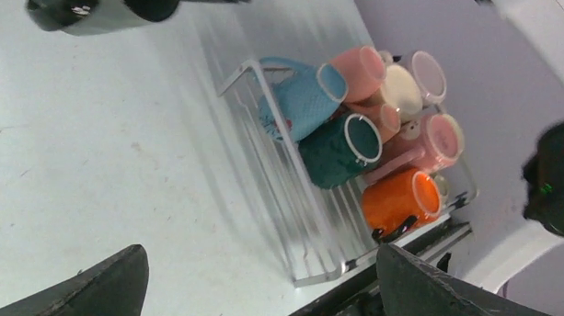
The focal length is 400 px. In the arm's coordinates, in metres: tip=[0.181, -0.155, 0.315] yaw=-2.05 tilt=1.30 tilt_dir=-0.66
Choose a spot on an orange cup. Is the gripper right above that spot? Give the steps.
Orange cup: pixel (402, 197)
Where the gripper would land: (91, 315)
Offset right in the image ≈ 0.365 m
Offset up in the image ≈ 0.168 m
Image right, in the arm's axes = (cos(yaw), sin(yaw)) = (cos(-2.05), sin(-2.05)) = (-0.461, -0.887)
Image up, in the arm's axes = (-sin(yaw), cos(yaw)) = (0.887, -0.461)
Move = offset right × image right + offset up × image up = 0.365 × (-0.461, -0.887) + 0.168 × (0.887, -0.461) = (-0.019, -0.401) m
New position = tip + move = (0.181, -0.155) + (-0.019, -0.401) = (0.162, -0.556) m
Distance to move = √((-0.019)² + (-0.401)²) = 0.401 m
Lined up (within 0.02 m)? 0.401 ≥ 0.02, so no
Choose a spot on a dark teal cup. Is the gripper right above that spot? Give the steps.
Dark teal cup: pixel (339, 150)
Where the gripper would land: (91, 315)
Offset right in the image ≈ 0.245 m
Offset up in the image ≈ 0.206 m
Image right, in the arm's axes = (cos(yaw), sin(yaw)) = (cos(-2.05), sin(-2.05)) = (-0.461, -0.887)
Image up, in the arm's axes = (-sin(yaw), cos(yaw)) = (0.887, -0.461)
Move = offset right × image right + offset up × image up = 0.245 × (-0.461, -0.887) + 0.206 × (0.887, -0.461) = (0.070, -0.312) m
New position = tip + move = (0.181, -0.155) + (0.070, -0.312) = (0.251, -0.467) m
Distance to move = √(0.070² + (-0.312)²) = 0.320 m
Lined up (within 0.02 m)? 0.320 ≥ 0.02, so no
